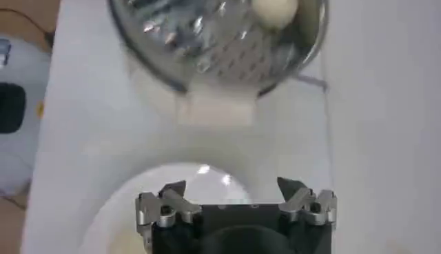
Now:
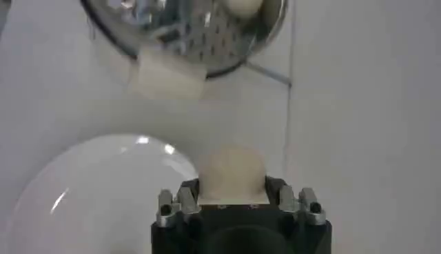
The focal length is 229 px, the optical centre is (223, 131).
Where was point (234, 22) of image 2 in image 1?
[270, 35]
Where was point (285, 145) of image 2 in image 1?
[330, 151]
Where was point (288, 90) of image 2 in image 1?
[324, 93]
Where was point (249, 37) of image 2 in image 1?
[285, 47]
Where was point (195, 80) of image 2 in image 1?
[250, 106]
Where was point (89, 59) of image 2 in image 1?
[129, 94]
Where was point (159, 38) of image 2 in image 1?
[202, 66]
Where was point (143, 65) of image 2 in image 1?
[199, 100]
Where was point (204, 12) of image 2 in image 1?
[240, 31]
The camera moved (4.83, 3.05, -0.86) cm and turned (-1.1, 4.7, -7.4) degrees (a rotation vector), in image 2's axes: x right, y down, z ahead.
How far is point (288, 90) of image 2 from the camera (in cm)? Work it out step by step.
Match in image 1: (324, 93)
Lens distortion: small
With the camera's turn undone = (324, 93) rotated by (1.1, -4.7, 7.4) degrees = (307, 102)
Shift in x = 307 − 288 = 19 px
Pixels from centre = 307 − 223 = 84 px
Depth = (focal length × move right − pixels from centre × move ahead) ÷ shift = (229 × 4.83 − 84 × (-0.86)) ÷ 19 = (1106.07 − (-72.24)) ÷ 19 = 1178.31 ÷ 19 = 62.0 cm
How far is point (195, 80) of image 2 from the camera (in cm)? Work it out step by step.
Match in image 1: (250, 106)
Lens distortion: small
With the camera's turn undone = (250, 106) rotated by (1.1, -4.7, 7.4) degrees = (234, 104)
Shift in x = 234 − 195 = 39 px
Pixels from centre = 234 − 223 = 11 px
Depth = (focal length × move right − pixels from centre × move ahead) ÷ shift = (229 × 4.83 − 11 × (-0.86)) ÷ 39 = (1106.07 − (-9.46)) ÷ 39 = 1115.53 ÷ 39 = 28.6 cm
